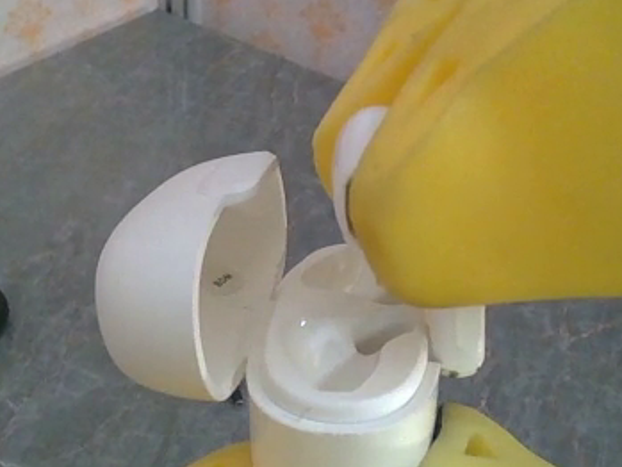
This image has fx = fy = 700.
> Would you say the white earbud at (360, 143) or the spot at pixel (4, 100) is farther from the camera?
The spot at pixel (4, 100).
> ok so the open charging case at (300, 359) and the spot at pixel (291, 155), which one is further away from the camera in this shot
The spot at pixel (291, 155).
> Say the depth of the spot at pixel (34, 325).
Roughly 46cm.
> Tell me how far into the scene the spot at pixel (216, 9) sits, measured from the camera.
Roughly 85cm.
